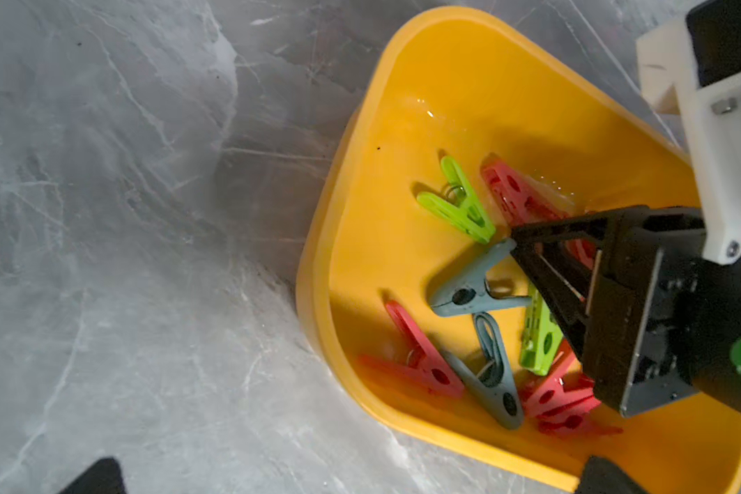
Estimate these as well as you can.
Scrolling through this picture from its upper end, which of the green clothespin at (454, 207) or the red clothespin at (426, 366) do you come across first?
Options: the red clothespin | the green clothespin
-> the green clothespin
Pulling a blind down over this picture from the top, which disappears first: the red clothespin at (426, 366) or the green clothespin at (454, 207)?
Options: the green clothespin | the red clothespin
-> the green clothespin
